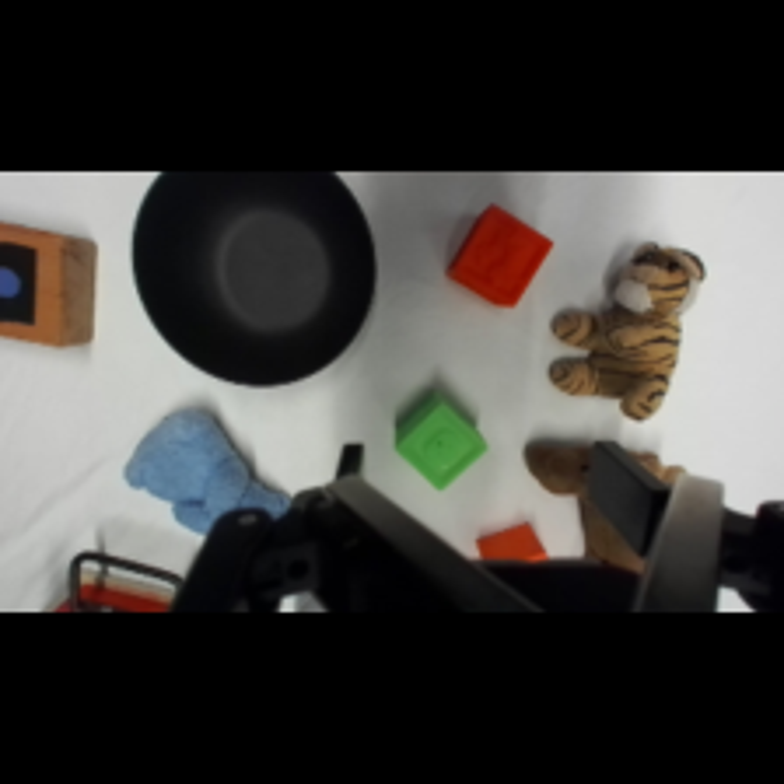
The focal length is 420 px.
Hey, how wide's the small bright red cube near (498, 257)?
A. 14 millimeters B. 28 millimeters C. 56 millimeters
C.
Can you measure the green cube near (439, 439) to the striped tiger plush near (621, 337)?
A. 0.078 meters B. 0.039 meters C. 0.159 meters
C.
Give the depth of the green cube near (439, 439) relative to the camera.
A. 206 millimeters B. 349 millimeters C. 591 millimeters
B.
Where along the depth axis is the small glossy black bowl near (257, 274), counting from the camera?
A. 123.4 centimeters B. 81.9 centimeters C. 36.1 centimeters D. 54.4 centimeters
C.
